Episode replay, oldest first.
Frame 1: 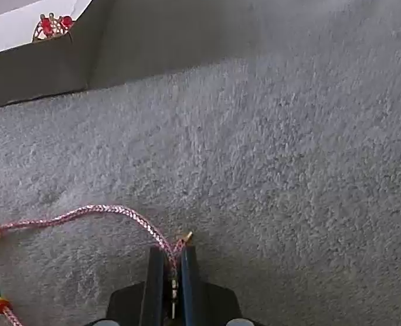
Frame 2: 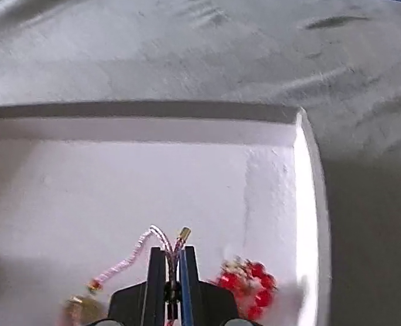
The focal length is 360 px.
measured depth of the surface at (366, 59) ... 37.2 cm.
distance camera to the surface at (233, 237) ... 20.5 cm.
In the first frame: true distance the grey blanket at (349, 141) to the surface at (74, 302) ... 12.9 cm.
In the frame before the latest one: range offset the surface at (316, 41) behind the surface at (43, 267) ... 8.5 cm.
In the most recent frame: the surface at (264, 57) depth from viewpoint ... 38.0 cm.
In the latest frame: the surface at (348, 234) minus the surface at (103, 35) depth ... -26.6 cm.
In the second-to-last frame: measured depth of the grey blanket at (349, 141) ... 14.9 cm.
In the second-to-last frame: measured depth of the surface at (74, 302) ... 11.2 cm.
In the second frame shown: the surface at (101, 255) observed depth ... 20.2 cm.
